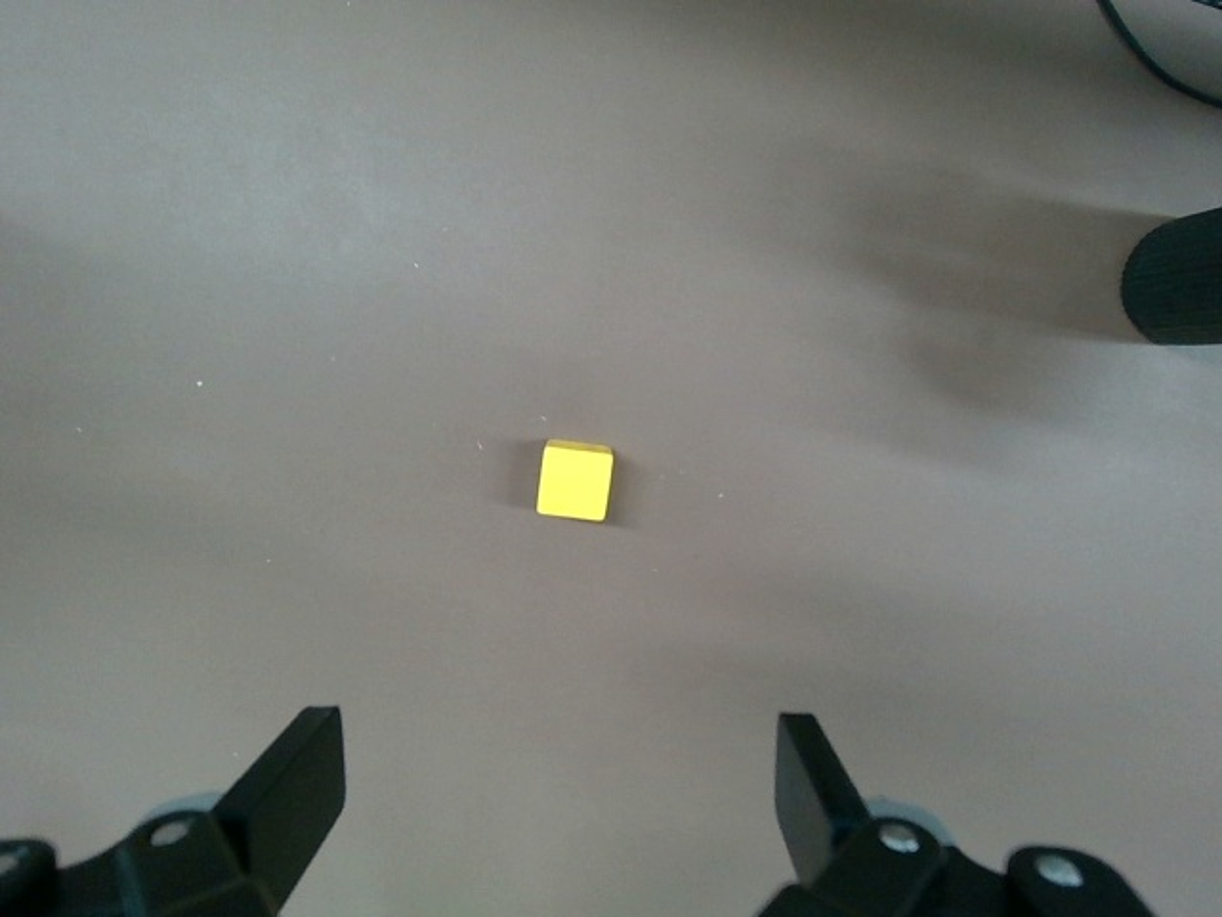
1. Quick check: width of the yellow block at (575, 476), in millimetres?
50 mm
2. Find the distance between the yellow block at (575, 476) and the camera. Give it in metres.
0.528 m
